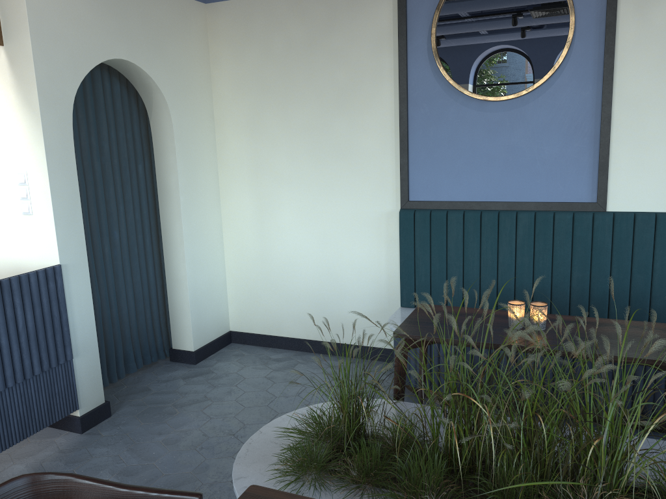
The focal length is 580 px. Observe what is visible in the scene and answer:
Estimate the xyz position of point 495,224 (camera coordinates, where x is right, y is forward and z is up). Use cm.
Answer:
(105, 373, 16)

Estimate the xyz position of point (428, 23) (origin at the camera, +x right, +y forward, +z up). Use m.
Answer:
(0.62, 3.73, 1.47)

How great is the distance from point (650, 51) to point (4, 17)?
3.55m

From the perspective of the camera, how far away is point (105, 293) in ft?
12.9

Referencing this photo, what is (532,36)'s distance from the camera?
11.5ft

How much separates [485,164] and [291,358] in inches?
79.9

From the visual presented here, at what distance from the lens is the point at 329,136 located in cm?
415

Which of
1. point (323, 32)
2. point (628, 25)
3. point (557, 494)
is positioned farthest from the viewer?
point (323, 32)

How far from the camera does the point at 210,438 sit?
3285 mm

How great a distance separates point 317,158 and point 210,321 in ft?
5.04

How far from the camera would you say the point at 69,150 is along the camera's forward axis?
324 centimetres

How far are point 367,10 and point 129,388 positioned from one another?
3.06 m

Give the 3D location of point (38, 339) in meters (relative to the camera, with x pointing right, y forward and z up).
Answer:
(-1.58, 3.09, -0.48)

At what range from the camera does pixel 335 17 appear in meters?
3.97

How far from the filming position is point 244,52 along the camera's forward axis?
14.1 feet

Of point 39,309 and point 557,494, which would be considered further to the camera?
point 39,309

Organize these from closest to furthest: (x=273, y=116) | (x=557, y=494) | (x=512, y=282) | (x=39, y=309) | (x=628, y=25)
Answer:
(x=557, y=494) < (x=39, y=309) < (x=628, y=25) < (x=512, y=282) < (x=273, y=116)

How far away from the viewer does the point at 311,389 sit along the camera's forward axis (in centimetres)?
387

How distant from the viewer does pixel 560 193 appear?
11.9ft

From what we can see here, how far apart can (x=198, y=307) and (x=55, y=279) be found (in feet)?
4.46

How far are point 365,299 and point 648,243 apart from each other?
1889 mm

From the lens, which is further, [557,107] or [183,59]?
[183,59]

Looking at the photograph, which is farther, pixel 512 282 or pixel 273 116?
pixel 273 116
